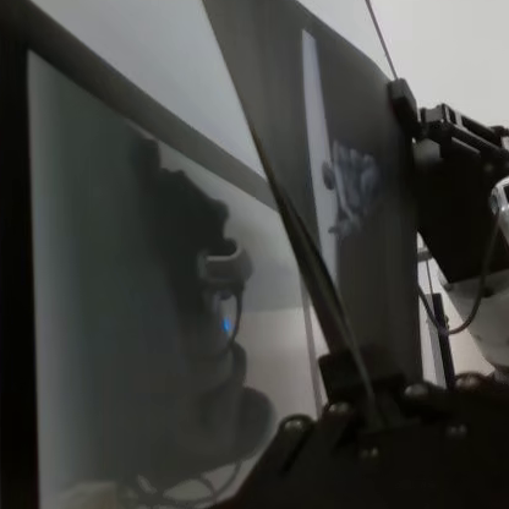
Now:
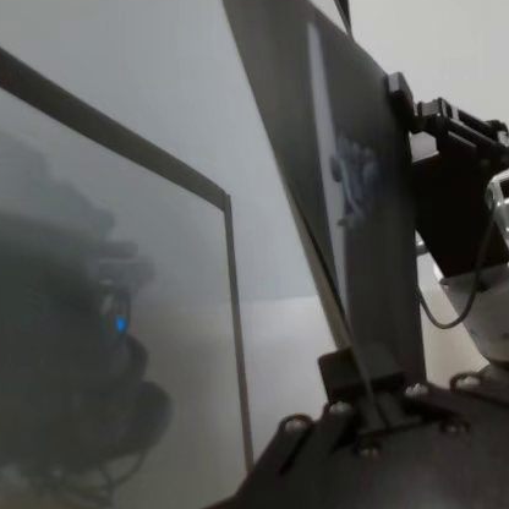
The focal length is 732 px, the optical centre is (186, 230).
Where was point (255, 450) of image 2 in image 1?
hidden
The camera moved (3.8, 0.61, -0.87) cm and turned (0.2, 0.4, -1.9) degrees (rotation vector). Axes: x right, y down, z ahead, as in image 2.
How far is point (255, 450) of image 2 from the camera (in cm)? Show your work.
Match in image 1: hidden, so can't triangulate
Estimated depth ≈ 46.1 cm
